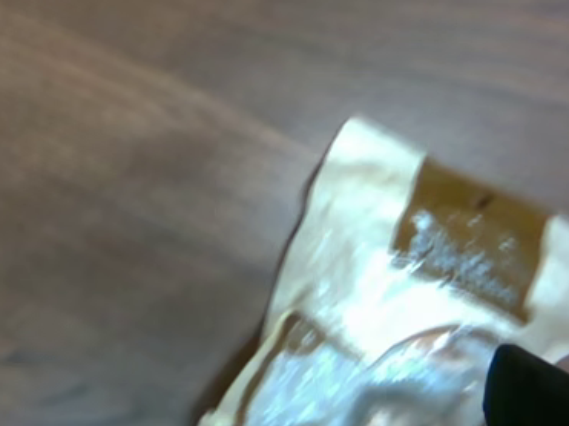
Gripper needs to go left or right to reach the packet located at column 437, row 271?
Right.
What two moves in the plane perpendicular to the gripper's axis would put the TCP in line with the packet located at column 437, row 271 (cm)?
Right by 10.1 cm; down by 5.7 cm.
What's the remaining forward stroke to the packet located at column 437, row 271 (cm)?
Around 11.7 cm.
